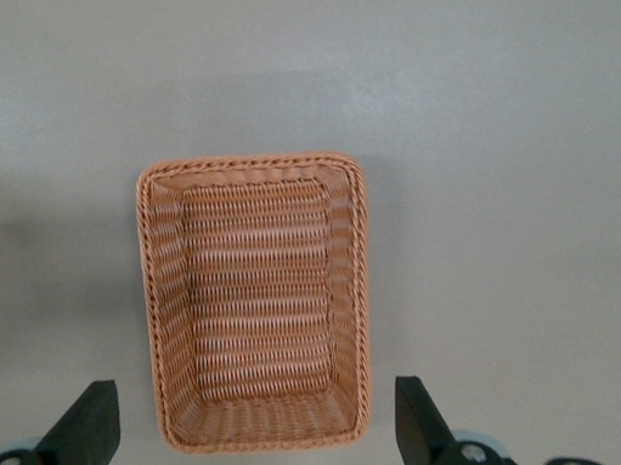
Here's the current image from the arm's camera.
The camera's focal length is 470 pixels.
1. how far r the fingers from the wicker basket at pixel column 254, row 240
39.7 centimeters
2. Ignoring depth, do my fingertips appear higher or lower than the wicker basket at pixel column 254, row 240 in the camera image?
lower
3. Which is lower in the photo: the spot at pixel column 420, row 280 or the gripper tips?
the gripper tips
